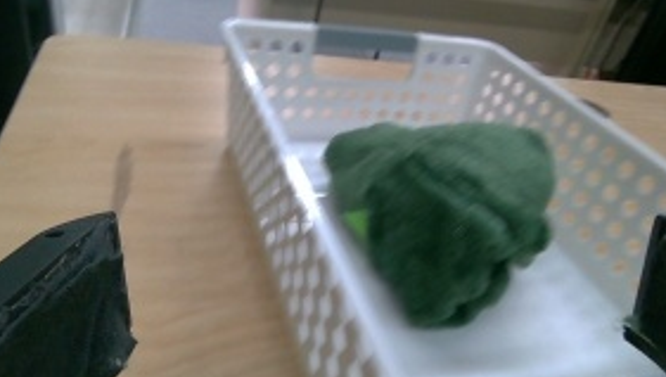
In three-dimensional space, how far apart are point (x=650, y=98) and point (x=328, y=207)? Use cm. No need to be exact. Just the number. 54
depth check: point (x=77, y=133) vs point (x=622, y=119), which is farther point (x=622, y=119)
Quick one: point (x=423, y=285) or point (x=524, y=46), which is farther out from the camera? point (x=524, y=46)
Would you say point (x=650, y=98) sits under 200 cm away from the camera? Answer yes or no. Yes.
Please tell me the depth of point (x=361, y=39) as seen from the camera. Use cm. No need to be exact. Just the number. 37
In this picture, how far from the camera is point (x=328, y=207)? Use cm. No need to be exact. Just the number. 32
